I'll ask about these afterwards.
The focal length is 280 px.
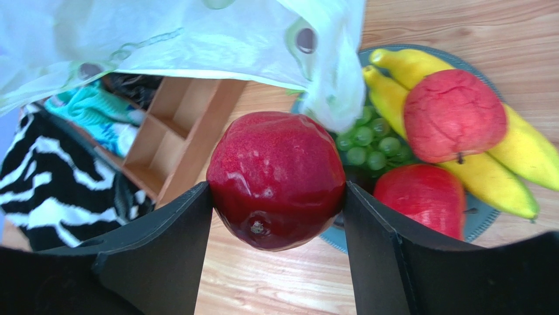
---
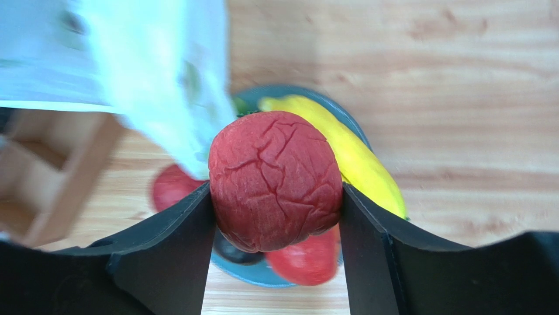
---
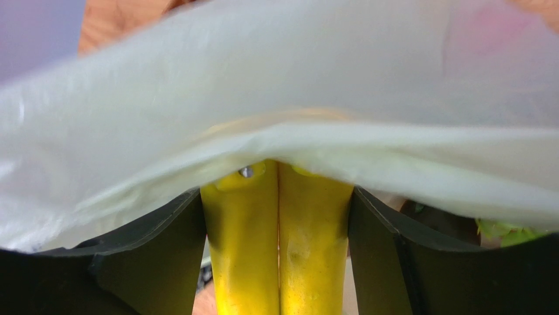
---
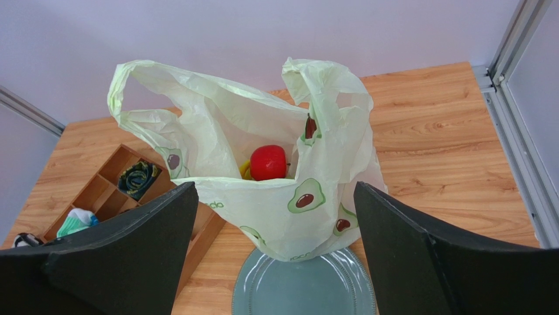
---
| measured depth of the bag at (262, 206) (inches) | 13.1 |
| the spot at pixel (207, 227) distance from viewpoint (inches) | 20.0 |
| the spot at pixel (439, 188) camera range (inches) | 18.3 |
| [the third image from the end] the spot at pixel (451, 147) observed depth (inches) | 12.2 |
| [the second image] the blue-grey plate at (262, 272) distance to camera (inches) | 12.0 |
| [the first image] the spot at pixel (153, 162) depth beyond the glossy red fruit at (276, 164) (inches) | 12.2 |
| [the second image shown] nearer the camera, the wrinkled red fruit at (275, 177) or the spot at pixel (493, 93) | wrinkled red fruit at (275, 177) |
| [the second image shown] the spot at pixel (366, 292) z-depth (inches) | 3.7 |
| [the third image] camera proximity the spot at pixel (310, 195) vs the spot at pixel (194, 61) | spot at pixel (310, 195) |
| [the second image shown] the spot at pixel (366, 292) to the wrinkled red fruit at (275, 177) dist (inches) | 2.1 |
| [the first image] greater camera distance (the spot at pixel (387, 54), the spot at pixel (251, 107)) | spot at pixel (251, 107) |
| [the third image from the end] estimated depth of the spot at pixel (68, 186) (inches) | 12.2 |
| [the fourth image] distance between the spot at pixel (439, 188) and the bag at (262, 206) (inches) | 12.5 |
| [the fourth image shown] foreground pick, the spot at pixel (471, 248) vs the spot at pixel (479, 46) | spot at pixel (471, 248) |
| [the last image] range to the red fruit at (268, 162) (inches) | 20.2 |
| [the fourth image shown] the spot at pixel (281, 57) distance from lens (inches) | 23.6 |
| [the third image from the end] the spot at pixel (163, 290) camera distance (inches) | 3.1 |
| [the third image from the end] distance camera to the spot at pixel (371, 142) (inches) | 12.6 |
